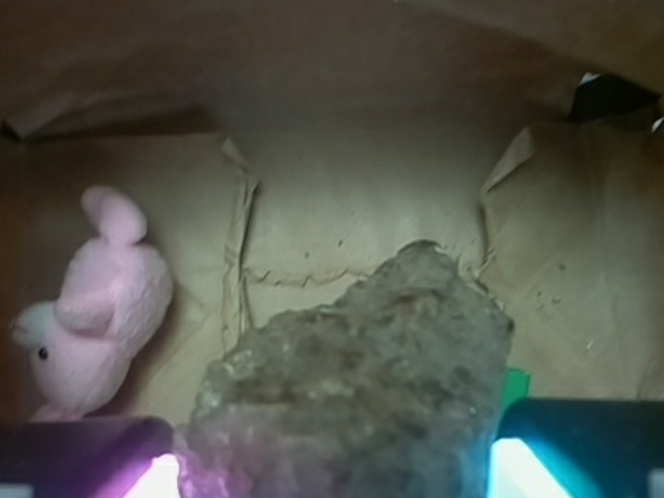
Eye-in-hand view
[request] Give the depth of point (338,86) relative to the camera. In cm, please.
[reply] 23.3 centimetres
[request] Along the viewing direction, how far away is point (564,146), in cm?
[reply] 24.1 centimetres
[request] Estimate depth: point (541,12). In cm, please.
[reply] 15.3 centimetres
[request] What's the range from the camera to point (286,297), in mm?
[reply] 224 millimetres
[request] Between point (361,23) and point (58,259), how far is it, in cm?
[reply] 15.2 centimetres
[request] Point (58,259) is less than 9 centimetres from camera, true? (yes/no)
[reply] No
